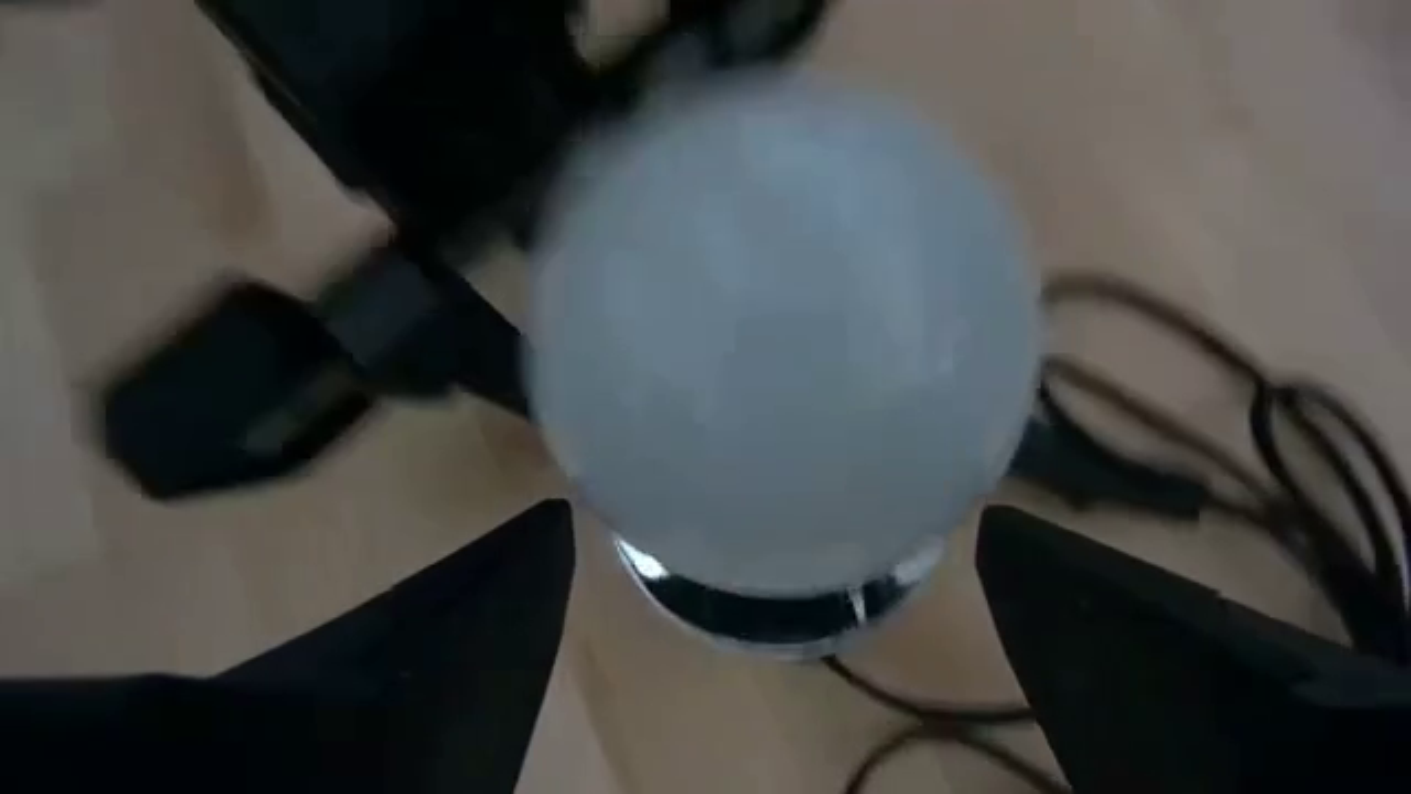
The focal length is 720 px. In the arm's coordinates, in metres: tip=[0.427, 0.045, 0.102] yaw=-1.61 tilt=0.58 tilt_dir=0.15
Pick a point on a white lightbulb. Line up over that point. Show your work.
White lightbulb: at (785, 329)
Where the gripper would land: (778, 524)
Error right in the picture ≈ 0.001 m
Error up in the picture ≈ 0.019 m
Picture right, in the arm's axes = (cos(yaw), sin(yaw)) = (cos(-1.61), sin(-1.61)) = (-0.039, -0.999)
Picture up, in the arm's axes = (-sin(yaw), cos(yaw)) = (0.999, -0.039)
Move = error right × picture right + error up × picture up = 0.001 × (-0.039, -0.999) + 0.019 × (0.999, -0.039) = (0.019, -0.002) m
Target = tip + move = (0.427, 0.045) + (0.019, -0.002) = (0.446, 0.043) m
Distance to move = √(0.019² + (-0.002)²) = 0.019 m
Lined up to begin with (within 0.02 m)? 0.019 < 0.02, so yes
